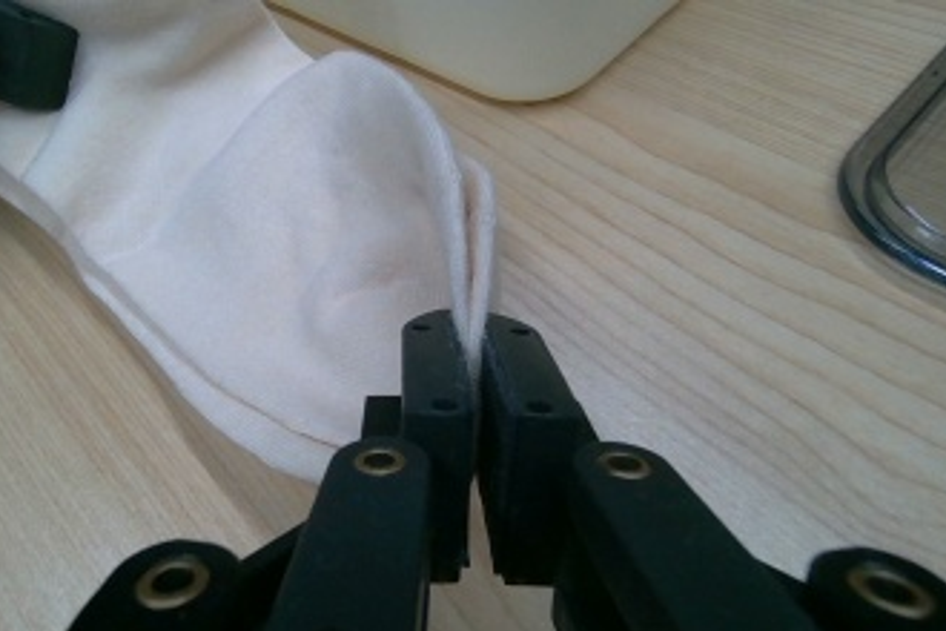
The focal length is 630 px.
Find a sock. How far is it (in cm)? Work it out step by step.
Location: (253, 193)
Opposite edges: (109, 308), (373, 61)
Size in pixels = √((373 - 109)² + (308 - 61)²) = 362 px
True size ≈ 8.6 cm
Depth = focal length × true size / size in pixels = 630 × 8.6 / 362 = 15.0 cm
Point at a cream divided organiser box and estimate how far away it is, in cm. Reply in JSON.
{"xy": [514, 50], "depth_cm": 16.6}
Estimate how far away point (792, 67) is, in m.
0.181
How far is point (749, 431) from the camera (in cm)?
12.2
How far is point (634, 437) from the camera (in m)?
0.124
